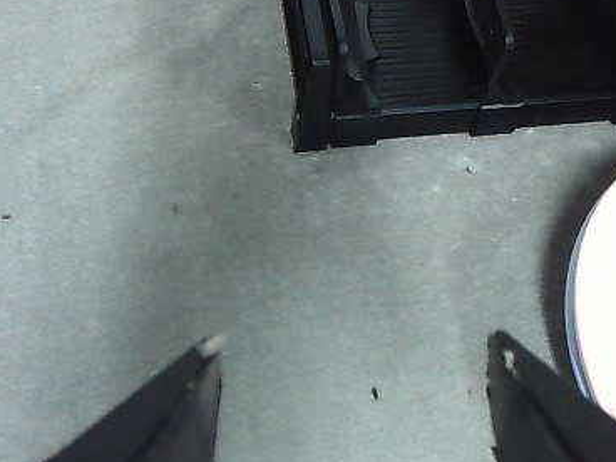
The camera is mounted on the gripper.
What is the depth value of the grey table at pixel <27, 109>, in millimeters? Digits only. 369
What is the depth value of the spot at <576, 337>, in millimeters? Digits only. 337
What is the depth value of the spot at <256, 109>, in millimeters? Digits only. 380
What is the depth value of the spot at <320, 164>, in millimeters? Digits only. 373
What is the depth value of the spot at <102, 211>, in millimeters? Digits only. 354
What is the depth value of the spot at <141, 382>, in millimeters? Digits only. 330
